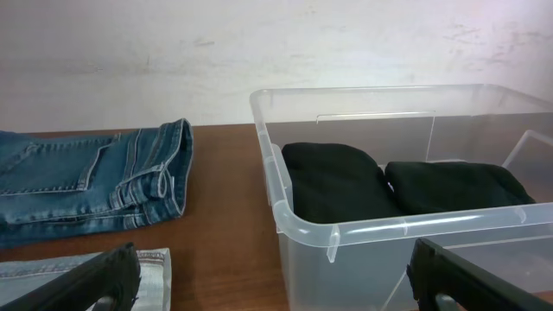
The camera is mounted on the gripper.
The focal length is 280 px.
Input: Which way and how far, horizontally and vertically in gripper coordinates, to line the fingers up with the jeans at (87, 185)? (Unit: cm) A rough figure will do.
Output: left by 23; down by 11
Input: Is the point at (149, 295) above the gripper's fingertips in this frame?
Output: no
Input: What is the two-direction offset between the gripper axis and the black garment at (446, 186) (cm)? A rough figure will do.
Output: right by 21; down by 12
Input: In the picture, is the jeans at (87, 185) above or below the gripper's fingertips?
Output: above
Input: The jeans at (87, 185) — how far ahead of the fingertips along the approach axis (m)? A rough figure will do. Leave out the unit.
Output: 0.22
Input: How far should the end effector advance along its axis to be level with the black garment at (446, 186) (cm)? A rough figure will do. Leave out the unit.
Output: 23
